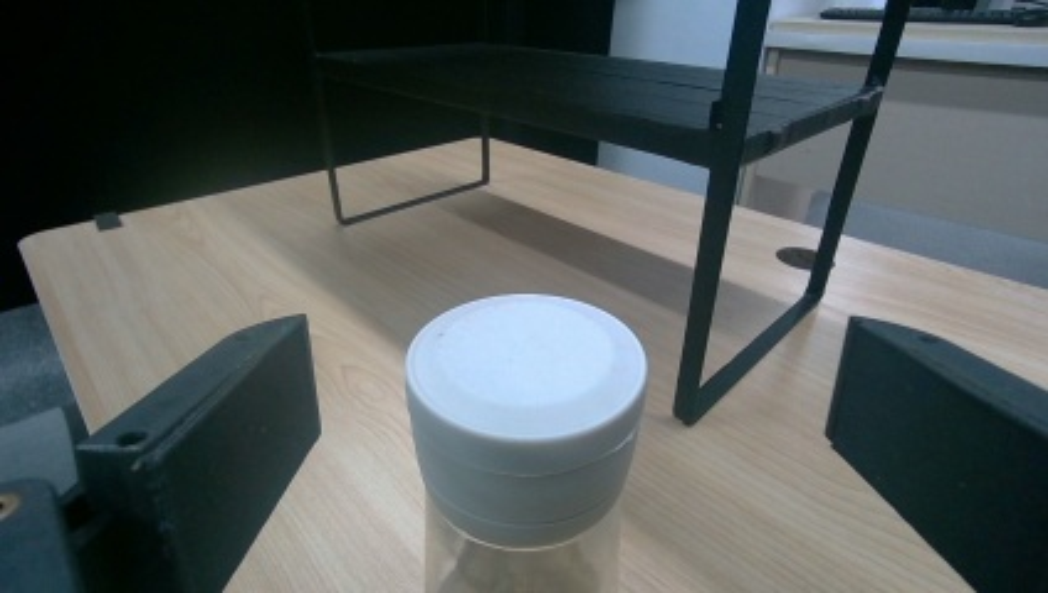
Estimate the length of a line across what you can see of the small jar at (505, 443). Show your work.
True size ~ 5.5 cm
Edge pixels: (414, 443), (636, 443)
Apparent size = 636 - 414 = 222 px
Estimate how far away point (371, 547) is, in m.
0.256
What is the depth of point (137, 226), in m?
0.588
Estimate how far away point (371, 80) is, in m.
0.461
